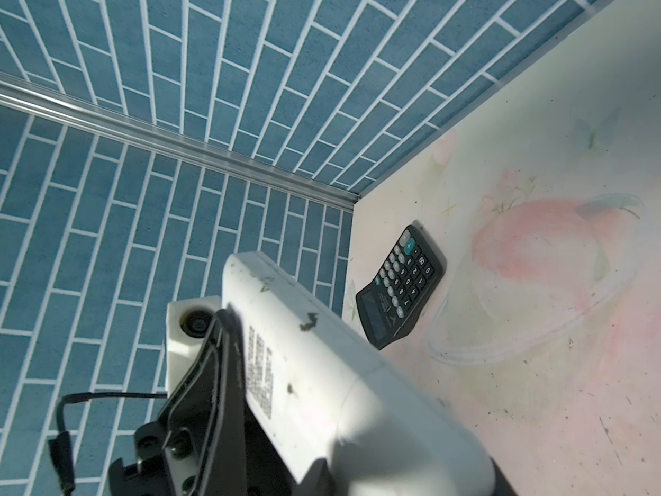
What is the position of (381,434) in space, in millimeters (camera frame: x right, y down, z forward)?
(12, 41, 80)

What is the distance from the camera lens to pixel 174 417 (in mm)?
176

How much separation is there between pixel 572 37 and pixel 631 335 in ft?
0.897

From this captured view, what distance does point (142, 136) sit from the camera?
0.719 metres

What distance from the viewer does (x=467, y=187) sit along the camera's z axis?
16.96 inches

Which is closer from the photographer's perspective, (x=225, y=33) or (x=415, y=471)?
(x=415, y=471)

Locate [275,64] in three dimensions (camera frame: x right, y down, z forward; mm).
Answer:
(-65, -226, 514)

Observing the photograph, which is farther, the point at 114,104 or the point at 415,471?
the point at 114,104

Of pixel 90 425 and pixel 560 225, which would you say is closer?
pixel 560 225

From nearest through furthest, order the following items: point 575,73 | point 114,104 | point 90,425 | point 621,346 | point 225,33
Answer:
point 621,346 < point 575,73 < point 225,33 < point 90,425 < point 114,104

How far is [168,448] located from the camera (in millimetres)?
173

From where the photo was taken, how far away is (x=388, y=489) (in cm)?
7.6

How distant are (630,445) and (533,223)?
0.620ft

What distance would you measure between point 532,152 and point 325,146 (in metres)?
0.403

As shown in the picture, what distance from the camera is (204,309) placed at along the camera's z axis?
0.825 feet

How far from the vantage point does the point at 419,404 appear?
82 mm

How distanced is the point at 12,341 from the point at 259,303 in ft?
2.138

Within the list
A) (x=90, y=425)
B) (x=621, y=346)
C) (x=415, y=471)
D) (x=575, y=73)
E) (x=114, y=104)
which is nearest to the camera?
(x=415, y=471)

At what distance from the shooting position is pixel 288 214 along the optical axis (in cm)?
80.4

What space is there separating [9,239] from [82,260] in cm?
8.8

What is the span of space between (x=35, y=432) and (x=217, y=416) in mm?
614

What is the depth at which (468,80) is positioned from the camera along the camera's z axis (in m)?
0.461

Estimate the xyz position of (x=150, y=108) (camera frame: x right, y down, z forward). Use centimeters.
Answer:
(-28.4, -21.1, 67.4)
